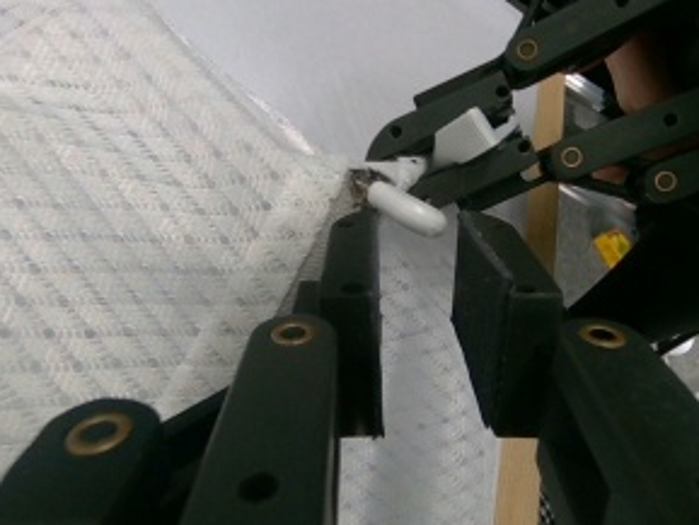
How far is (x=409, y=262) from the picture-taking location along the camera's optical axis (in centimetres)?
17.5

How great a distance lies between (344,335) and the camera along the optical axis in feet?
0.257

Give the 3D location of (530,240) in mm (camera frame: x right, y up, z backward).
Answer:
(77, 9, -219)

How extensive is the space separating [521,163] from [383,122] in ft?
0.295

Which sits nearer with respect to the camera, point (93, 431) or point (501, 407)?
point (93, 431)

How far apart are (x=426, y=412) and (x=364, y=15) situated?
0.172 metres

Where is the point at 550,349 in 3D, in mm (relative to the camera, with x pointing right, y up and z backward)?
(29, -13, -75)

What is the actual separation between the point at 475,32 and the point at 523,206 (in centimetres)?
10.1

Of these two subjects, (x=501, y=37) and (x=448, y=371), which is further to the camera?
(x=501, y=37)

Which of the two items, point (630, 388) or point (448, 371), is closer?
point (630, 388)

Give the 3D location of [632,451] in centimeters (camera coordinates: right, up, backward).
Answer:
(2.8, -1.9, -5.1)

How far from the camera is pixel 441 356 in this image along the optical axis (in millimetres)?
166

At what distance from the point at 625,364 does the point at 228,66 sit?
16.5 cm

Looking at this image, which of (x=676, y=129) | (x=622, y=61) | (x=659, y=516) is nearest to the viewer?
(x=659, y=516)

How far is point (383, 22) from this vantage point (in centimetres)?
23.6

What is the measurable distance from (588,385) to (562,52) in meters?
0.099

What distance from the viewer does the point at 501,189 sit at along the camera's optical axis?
0.450 feet

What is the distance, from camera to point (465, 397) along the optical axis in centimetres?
16.4

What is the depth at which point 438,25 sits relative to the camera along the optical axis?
253 millimetres

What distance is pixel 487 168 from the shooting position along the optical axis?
0.432 ft

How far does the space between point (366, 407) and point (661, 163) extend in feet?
0.315

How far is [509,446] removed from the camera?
18.3 cm

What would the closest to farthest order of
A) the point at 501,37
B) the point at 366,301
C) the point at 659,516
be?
the point at 659,516 → the point at 366,301 → the point at 501,37
